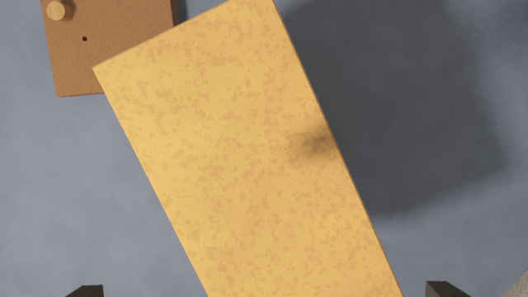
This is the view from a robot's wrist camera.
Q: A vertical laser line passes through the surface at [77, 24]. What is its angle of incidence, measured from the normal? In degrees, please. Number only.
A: 0
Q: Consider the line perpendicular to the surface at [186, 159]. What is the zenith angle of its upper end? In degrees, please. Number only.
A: 0
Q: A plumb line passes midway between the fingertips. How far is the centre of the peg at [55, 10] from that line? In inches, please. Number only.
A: 8.6
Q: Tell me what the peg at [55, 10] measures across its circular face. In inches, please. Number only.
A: 0.6
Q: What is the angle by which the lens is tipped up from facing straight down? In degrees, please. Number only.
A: 8
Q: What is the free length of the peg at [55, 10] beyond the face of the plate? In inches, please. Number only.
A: 0.6
